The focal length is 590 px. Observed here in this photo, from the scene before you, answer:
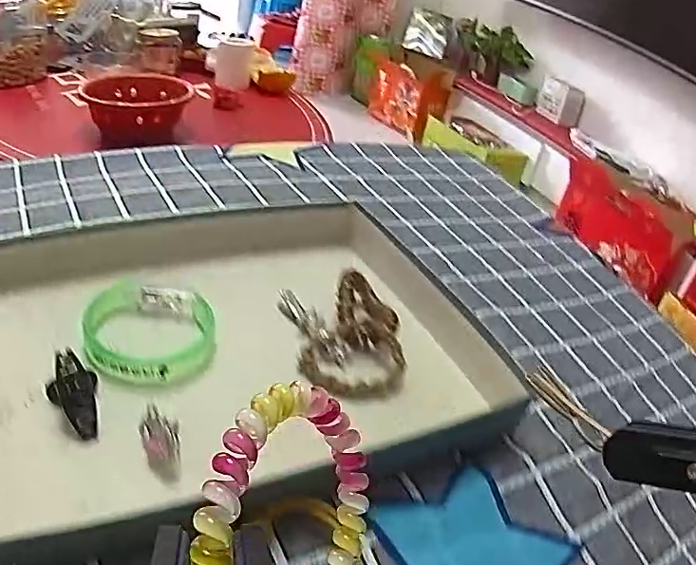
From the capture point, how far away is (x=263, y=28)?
275.1 cm

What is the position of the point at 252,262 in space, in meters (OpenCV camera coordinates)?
(-0.066, -0.014, 0.408)

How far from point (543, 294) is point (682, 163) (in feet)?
6.00

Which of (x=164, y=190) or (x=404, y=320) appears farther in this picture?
(x=164, y=190)

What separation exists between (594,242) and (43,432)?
5.871 feet

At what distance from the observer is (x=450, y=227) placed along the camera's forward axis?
54.2 centimetres

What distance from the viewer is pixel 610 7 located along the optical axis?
186.7 cm

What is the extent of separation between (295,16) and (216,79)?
77.65 inches

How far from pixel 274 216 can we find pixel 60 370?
0.21 meters

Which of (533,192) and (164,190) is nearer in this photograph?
(164,190)

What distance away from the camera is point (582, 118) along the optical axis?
223.0 centimetres

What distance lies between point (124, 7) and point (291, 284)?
1151mm

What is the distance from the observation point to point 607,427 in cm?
36.3

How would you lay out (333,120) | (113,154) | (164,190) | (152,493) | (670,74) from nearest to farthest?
(152,493) < (164,190) < (113,154) < (670,74) < (333,120)

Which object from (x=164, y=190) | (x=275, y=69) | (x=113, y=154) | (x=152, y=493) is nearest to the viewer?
(x=152, y=493)

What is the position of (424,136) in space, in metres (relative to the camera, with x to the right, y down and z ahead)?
(0.323, -0.588, 2.305)

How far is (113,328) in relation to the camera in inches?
12.53

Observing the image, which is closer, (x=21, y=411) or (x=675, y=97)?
(x=21, y=411)

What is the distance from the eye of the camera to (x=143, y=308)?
1.093ft

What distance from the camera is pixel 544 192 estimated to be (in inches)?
83.31

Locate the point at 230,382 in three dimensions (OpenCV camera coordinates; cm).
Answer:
(-6.3, 5.3, 30.6)

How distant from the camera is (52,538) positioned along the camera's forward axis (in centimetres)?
17.9
